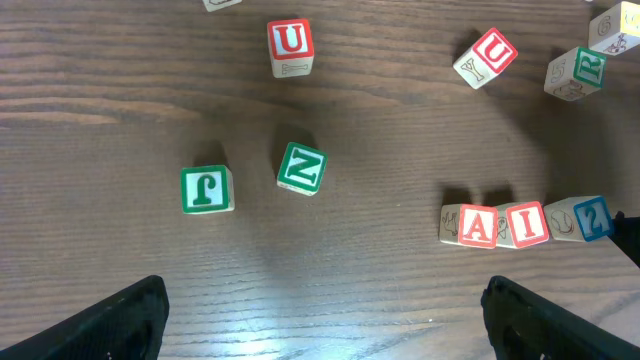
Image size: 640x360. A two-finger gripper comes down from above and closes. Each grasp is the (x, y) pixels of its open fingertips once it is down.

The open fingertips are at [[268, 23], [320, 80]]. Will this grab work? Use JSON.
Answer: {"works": true}

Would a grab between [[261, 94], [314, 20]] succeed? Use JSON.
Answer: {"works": true}

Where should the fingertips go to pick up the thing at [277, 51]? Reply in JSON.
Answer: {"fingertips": [[256, 59], [322, 51]]}

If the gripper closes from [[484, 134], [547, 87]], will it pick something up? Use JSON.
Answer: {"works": false, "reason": "misses"}

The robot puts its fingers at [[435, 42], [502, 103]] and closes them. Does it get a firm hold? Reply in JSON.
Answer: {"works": true}

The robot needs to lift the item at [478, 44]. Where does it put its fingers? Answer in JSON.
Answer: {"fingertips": [[453, 40], [499, 90]]}

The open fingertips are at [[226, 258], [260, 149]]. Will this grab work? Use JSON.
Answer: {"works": false, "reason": "slips"}

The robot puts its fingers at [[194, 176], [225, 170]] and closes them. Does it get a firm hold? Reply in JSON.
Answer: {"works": false, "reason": "too_narrow"}

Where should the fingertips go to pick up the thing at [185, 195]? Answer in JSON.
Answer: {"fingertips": [[174, 195], [248, 190]]}

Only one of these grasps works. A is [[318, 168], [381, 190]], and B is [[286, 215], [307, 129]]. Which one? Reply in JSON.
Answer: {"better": "B", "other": "finger_hits_object"}

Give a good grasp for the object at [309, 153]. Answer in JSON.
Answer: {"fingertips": [[267, 161], [332, 183]]}

